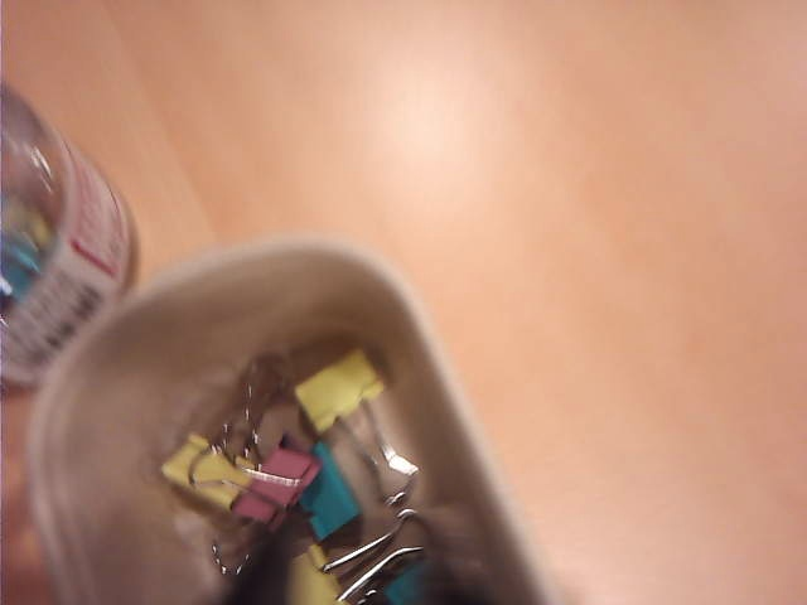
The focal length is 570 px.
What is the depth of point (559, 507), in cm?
19.1
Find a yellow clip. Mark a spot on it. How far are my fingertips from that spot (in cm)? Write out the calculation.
Where the fingertips would meet: at (357, 523), depth: about 9.6 cm
Yellow clip: at (334, 391), depth: about 18.9 cm
Forward = object depth - fingertip depth = 18.9 - 9.6 = 9.3 cm
Right of the fingertips: about -1.6 cm
Down from the fingertips: about -0.7 cm
Straight-line distance = sqrt(forward^2 + right^2 + down^2) = sqrt(9.3^2 + (-1.6)^2 + (-0.7)^2) = 9.5 cm
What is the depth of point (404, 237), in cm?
22.1
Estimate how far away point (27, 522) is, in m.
0.194
